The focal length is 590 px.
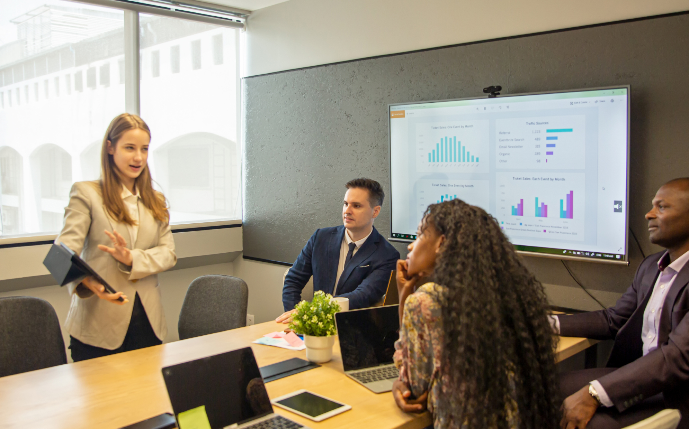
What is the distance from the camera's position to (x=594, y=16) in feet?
9.75

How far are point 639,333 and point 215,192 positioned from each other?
137 inches

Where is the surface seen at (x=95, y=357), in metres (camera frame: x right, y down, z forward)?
(-0.99, 0.57, 2.38)

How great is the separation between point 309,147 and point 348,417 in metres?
2.94

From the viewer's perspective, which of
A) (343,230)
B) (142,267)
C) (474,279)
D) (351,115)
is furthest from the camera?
(351,115)

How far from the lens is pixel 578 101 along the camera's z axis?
9.56 ft

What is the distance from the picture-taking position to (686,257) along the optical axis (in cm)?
221

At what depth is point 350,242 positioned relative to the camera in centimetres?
335

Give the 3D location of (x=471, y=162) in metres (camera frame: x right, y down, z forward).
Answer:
(0.72, -0.29, 3.35)

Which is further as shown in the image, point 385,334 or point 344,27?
point 344,27

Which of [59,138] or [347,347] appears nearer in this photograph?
[347,347]

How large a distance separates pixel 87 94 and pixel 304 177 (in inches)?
64.7

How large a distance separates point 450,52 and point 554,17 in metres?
0.65

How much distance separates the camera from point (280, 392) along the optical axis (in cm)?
193

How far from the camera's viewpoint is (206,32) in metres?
4.83

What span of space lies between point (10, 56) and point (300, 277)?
7.81 ft

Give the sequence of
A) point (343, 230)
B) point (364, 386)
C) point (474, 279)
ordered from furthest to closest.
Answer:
point (343, 230), point (364, 386), point (474, 279)

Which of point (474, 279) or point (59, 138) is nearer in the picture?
point (474, 279)

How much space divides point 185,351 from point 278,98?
2.73 m

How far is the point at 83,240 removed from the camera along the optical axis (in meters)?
2.53

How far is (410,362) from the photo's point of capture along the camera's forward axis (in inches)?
67.3

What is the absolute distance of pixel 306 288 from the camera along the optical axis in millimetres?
4440

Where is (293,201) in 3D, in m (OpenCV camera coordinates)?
(-0.39, -0.10, 4.59)
